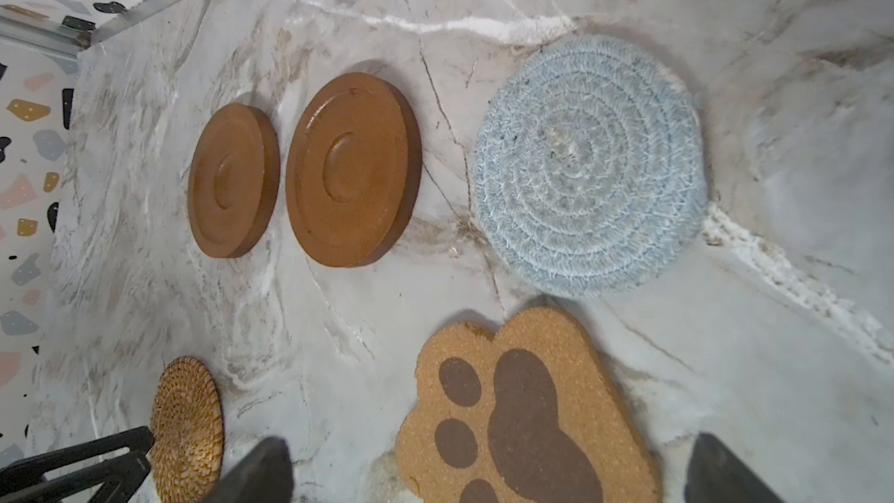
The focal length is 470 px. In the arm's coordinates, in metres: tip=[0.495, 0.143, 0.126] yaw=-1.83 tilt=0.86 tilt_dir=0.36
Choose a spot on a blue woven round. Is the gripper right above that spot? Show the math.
Blue woven round: at (589, 175)
Where the gripper would land: (645, 385)
Offset right in the image ≈ -0.015 m
Offset up in the image ≈ 0.078 m
Image right, in the arm's axes = (cos(yaw), sin(yaw)) = (cos(-1.83), sin(-1.83)) = (-0.256, -0.967)
Image up, in the arm's axes = (-sin(yaw), cos(yaw)) = (0.967, -0.256)
Move = offset right · image right + offset up · image up = -0.015 · (-0.256, -0.967) + 0.078 · (0.967, -0.256) = (0.079, -0.005) m
New position = tip + move = (0.495, 0.143) + (0.079, -0.005) = (0.574, 0.138) m
Distance to move = √(0.079² + (-0.005)²) = 0.079 m
Lined up (within 0.02 m)? 0.079 ≥ 0.02, so no
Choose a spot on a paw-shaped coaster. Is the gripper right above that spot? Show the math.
Paw-shaped coaster: at (524, 460)
Where the gripper would land: (645, 385)
Offset right in the image ≈ -0.051 m
Offset up in the image ≈ -0.031 m
Image right, in the arm's axes = (cos(yaw), sin(yaw)) = (cos(-1.83), sin(-1.83)) = (-0.256, -0.967)
Image up, in the arm's axes = (-sin(yaw), cos(yaw)) = (0.967, -0.256)
Move = offset right · image right + offset up · image up = -0.051 · (-0.256, -0.967) + (-0.031) · (0.967, -0.256) = (-0.017, 0.057) m
New position = tip + move = (0.495, 0.143) + (-0.017, 0.057) = (0.478, 0.200) m
Distance to move = √((-0.017)² + 0.057²) = 0.059 m
Lined up (within 0.02 m)? 0.059 ≥ 0.02, so no
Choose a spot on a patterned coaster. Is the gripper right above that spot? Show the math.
Patterned coaster: at (186, 410)
Where the gripper would land: (645, 385)
Offset right in the image ≈ -0.342 m
Offset up in the image ≈ -0.049 m
Image right, in the arm's axes = (cos(yaw), sin(yaw)) = (cos(-1.83), sin(-1.83)) = (-0.256, -0.967)
Image up, in the arm's axes = (-sin(yaw), cos(yaw)) = (0.967, -0.256)
Move = offset right · image right + offset up · image up = -0.342 · (-0.256, -0.967) + (-0.049) · (0.967, -0.256) = (0.040, 0.343) m
New position = tip + move = (0.495, 0.143) + (0.040, 0.343) = (0.535, 0.486) m
Distance to move = √(0.040² + 0.343²) = 0.345 m
Lined up (within 0.02 m)? 0.345 ≥ 0.02, so no
